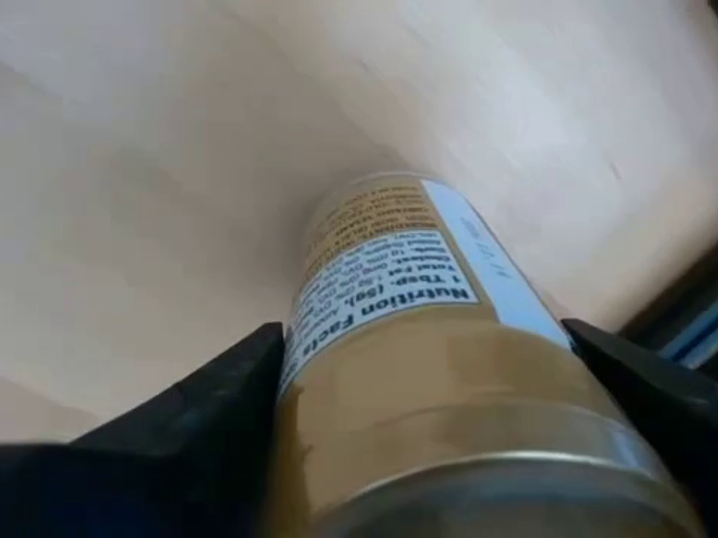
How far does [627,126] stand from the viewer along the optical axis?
0.534 feet

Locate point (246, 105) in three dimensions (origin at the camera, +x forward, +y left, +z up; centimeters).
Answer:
(14.1, 3.2, 4.7)

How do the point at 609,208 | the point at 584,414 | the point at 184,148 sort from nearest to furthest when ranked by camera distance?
1. the point at 584,414
2. the point at 184,148
3. the point at 609,208

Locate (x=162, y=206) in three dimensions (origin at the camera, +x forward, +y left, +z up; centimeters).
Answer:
(15.0, 6.0, 1.9)

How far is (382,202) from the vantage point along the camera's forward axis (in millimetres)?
124

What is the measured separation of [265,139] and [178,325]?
7.1 centimetres

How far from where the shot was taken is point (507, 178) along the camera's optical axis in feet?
0.538

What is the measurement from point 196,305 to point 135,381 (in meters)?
0.039

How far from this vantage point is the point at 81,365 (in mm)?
169

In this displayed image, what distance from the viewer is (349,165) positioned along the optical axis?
0.154 m

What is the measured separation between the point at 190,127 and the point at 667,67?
0.501ft

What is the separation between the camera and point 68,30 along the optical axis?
0.126m

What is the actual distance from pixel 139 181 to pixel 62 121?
2.5cm

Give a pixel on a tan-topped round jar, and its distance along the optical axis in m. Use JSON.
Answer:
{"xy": [404, 299], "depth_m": 0.082}

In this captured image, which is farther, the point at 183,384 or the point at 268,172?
the point at 268,172

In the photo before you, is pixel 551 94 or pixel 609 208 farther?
pixel 609 208

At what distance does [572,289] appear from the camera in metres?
0.189

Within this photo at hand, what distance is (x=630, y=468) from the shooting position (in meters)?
0.060
